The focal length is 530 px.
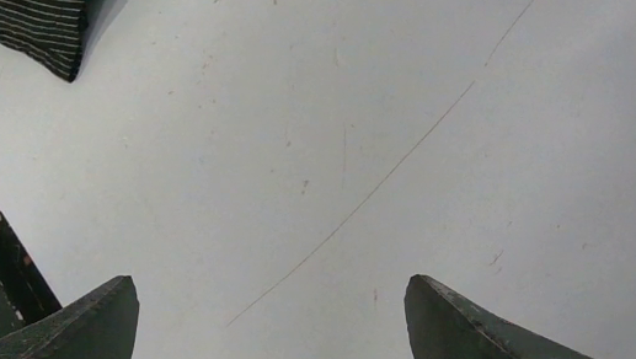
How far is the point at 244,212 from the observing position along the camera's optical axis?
308mm

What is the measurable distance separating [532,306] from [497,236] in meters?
0.037

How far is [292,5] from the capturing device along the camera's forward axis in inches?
12.25

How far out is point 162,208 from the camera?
32.6 cm

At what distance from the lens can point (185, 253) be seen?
0.318 m

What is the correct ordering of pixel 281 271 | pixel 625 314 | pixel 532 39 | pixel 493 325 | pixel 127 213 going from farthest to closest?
pixel 127 213, pixel 281 271, pixel 532 39, pixel 625 314, pixel 493 325

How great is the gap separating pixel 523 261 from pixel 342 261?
90mm

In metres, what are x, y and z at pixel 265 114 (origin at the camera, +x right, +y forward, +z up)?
(-0.031, 0.310, 0.037)

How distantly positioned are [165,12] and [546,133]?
0.235m

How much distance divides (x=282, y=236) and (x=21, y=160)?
0.211m

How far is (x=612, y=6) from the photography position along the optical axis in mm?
260

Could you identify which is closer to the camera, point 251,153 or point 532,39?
point 532,39

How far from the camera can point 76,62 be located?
354 millimetres

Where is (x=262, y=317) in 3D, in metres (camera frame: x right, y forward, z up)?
(-0.032, 0.298, -0.080)

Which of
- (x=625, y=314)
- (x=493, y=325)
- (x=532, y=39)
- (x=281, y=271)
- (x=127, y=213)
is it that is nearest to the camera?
(x=493, y=325)

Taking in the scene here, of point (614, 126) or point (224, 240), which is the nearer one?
point (614, 126)

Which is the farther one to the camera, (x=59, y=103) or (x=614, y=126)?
(x=59, y=103)

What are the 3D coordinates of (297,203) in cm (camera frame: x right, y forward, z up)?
(-1.2, 29.9, -1.4)

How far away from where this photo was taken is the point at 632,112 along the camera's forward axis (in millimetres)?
253

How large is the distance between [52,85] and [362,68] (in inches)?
8.72

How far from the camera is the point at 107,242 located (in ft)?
1.107

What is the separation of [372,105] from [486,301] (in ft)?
0.383

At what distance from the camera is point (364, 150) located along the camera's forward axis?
0.951 ft
